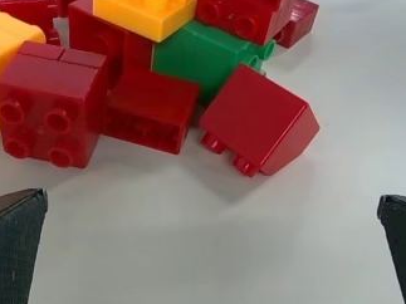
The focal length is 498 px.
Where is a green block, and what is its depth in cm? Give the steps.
Position in the image: (203, 55)
Endpoints: (201, 99), (218, 28)
Apparent size = √((218 − 201)² + (99 − 28)²) = 73 px
True size ≈ 2.8 cm
Distance from the camera = focal length × true size / apparent size = 498 × 2.8 / 73 = 19.1 cm
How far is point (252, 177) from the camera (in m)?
0.178
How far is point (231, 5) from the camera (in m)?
0.180
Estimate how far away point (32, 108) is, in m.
0.155
